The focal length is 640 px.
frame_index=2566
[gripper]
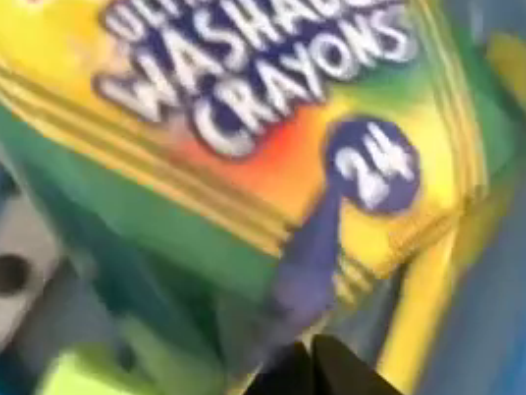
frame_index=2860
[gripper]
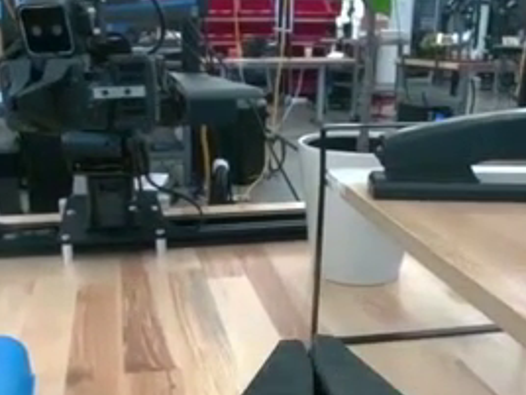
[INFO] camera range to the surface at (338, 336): 546 mm
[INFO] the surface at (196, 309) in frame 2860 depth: 597 mm
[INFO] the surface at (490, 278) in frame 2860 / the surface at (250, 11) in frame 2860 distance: 3537 mm
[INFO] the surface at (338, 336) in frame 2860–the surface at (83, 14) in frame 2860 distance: 362 mm
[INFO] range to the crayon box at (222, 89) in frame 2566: 90 mm
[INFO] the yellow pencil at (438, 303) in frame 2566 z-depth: 146 mm
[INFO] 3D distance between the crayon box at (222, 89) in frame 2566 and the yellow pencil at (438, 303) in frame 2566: 82 mm
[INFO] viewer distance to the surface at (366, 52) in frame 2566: 100 mm
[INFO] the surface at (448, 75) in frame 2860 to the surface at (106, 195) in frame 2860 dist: 3618 mm
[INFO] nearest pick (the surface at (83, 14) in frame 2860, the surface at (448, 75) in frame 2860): the surface at (83, 14) in frame 2860
